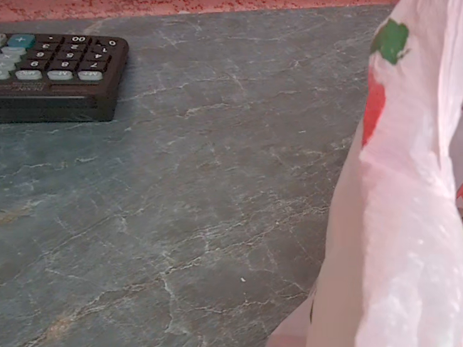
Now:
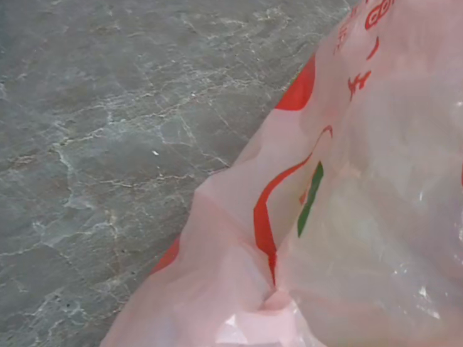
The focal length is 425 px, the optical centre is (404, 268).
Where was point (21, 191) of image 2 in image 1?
[132, 317]
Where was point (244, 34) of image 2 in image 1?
[322, 164]
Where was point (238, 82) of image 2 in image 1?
[315, 209]
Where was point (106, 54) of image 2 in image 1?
[207, 188]
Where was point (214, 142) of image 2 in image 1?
[292, 268]
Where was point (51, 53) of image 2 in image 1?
[163, 189]
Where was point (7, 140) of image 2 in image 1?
[124, 270]
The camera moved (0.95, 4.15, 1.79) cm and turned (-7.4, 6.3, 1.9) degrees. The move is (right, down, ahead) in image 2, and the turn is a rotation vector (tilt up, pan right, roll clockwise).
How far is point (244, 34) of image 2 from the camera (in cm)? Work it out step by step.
Match in image 1: (322, 164)
Lens distortion: small, but non-square pixels can throw off triangulation
Depth by eye ~ 33.5 cm
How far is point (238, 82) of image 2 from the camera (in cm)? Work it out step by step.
Match in image 1: (315, 209)
Lens distortion: small, but non-square pixels can throw off triangulation
Depth by eye ~ 31.0 cm
